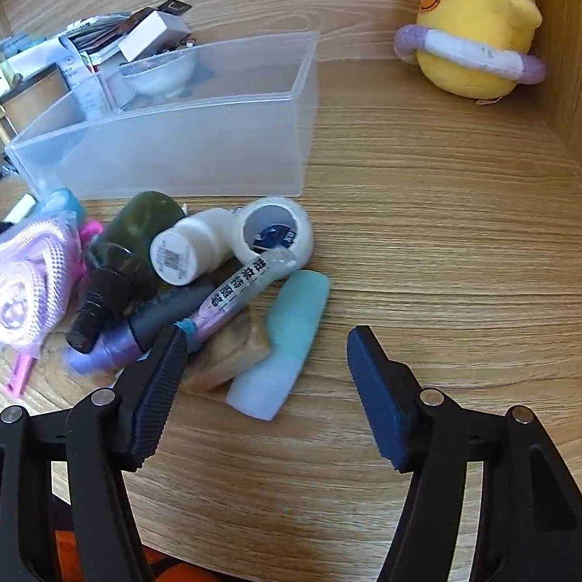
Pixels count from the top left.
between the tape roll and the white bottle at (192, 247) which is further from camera The tape roll.
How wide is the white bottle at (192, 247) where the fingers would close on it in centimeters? Around 2.7 cm.
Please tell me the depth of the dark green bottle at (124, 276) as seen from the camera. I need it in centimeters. Around 14.6 cm.
